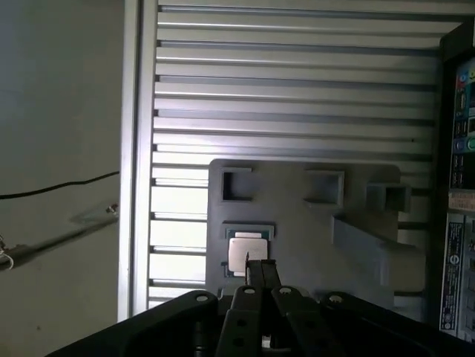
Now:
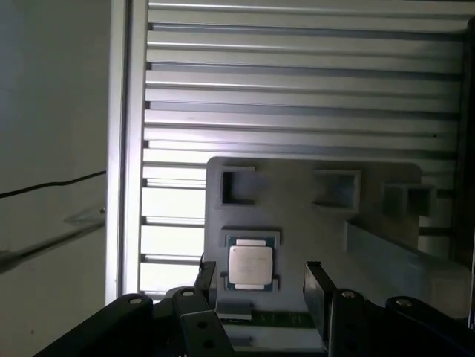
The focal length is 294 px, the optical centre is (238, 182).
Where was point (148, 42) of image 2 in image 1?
[157, 57]
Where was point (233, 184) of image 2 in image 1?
[232, 183]
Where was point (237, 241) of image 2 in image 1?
[236, 234]
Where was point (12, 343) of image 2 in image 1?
[19, 338]
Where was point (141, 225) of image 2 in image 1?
[150, 220]
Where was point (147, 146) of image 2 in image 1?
[156, 150]
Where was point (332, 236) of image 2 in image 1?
[321, 229]
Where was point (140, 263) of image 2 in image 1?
[149, 254]
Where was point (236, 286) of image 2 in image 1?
[235, 274]
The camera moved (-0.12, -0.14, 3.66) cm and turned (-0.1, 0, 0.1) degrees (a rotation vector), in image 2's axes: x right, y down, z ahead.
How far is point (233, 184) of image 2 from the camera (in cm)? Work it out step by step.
In image 1: (232, 183)
Lens distortion: small
Without the rotation = (232, 183) rotated by (0.1, 0, -0.1) degrees = (232, 182)
Shift in y = 182 - 184 = -2 px, too small to triangulate
Depth ≈ 29.6 cm
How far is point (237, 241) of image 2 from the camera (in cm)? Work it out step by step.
In image 1: (236, 234)
Lens distortion: small
Without the rotation = (236, 234) rotated by (0.1, 0, -0.1) degrees = (236, 233)
Shift in y = 233 - 241 = -8 px, too small to triangulate
Depth ≈ 28.5 cm
